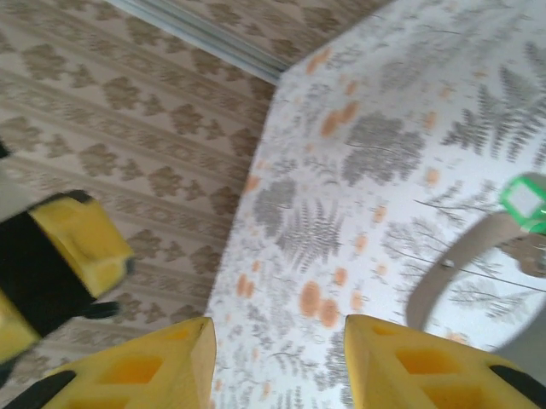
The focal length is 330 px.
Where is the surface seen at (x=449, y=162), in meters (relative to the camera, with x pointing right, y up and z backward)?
(0.142, 0.034, -0.270)

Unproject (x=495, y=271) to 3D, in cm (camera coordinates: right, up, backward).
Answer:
(14.2, -4.3, -21.3)

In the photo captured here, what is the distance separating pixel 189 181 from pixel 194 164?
39mm

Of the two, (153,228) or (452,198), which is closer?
(452,198)

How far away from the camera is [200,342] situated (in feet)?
0.256

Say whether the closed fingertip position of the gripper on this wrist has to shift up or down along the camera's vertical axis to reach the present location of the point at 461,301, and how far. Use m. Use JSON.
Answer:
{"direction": "down", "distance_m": 0.031}

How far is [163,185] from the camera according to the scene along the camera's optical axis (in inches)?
28.03

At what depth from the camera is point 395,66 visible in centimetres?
37.2

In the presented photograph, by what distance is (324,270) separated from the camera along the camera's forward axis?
0.377m

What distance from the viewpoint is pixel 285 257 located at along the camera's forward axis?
1.537 feet

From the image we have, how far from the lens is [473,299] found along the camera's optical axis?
0.220m

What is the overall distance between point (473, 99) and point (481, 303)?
0.527 ft

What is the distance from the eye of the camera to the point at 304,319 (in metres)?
0.383

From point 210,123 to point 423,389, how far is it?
734 mm

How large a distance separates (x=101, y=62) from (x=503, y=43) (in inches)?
26.18

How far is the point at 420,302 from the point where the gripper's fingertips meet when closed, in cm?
19.8

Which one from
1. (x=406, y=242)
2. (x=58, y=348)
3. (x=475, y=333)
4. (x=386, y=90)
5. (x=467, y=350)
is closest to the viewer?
(x=467, y=350)

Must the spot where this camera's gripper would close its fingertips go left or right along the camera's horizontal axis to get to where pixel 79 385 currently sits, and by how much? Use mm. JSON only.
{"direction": "left", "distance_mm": 36}

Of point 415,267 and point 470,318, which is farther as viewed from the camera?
point 415,267

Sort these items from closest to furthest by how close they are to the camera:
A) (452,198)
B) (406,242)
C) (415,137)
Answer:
(452,198), (406,242), (415,137)

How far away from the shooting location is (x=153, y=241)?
2.341ft

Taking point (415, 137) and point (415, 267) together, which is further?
point (415, 137)

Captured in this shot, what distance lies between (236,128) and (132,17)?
29.9 centimetres

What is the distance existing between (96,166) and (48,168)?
83mm

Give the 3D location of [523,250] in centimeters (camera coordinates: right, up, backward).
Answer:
(15.1, -2.8, -20.0)

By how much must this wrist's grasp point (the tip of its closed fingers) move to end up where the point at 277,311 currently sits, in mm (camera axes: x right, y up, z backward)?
(2, -107, -348)

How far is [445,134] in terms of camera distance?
28.1 cm
